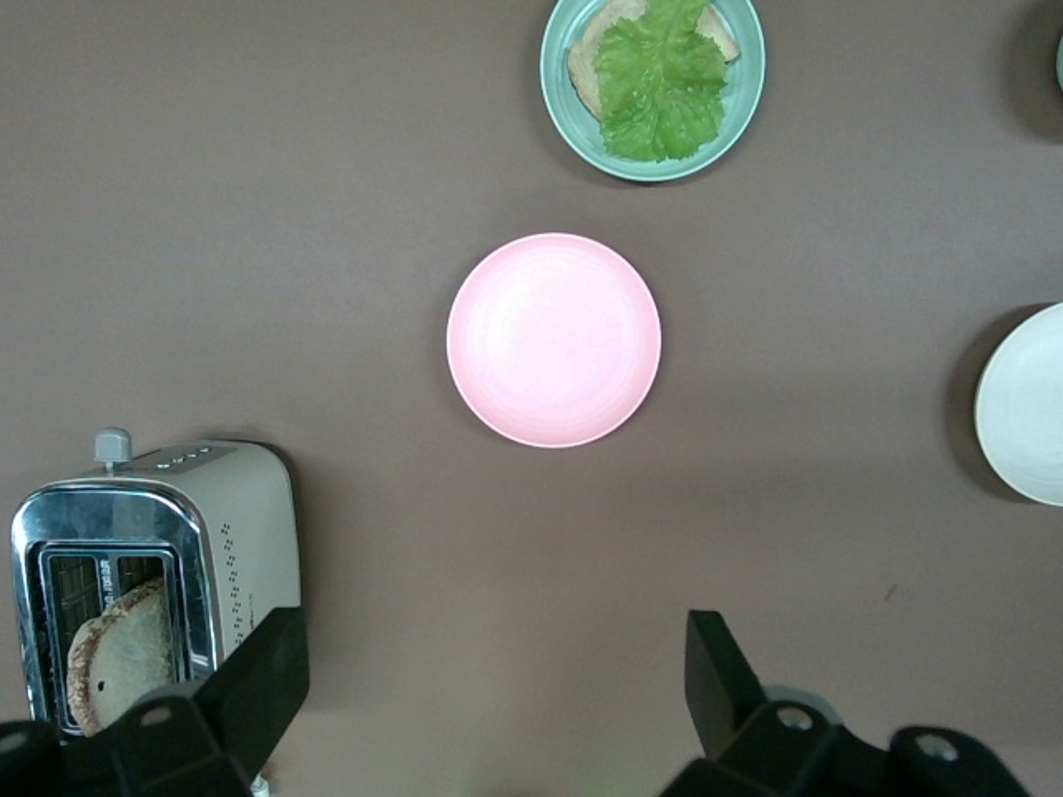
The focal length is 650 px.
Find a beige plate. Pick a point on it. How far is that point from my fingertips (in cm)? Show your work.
Where the fingertips would meet: pixel (496, 649), depth ≈ 16.4 cm
Beige plate: pixel (1028, 402), depth ≈ 59.9 cm
Ahead = object depth - fingertip depth = 59.9 - 16.4 = 43.5 cm
Right of the fingertips ≈ 47.3 cm
Down from the fingertips ≈ -6.5 cm
Distance = √(ahead² + right² + down²) = √(43.5² + 47.3² + (-6.5)²) = 64.6 cm
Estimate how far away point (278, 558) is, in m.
0.59
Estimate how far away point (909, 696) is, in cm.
66.1
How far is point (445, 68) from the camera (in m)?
0.59
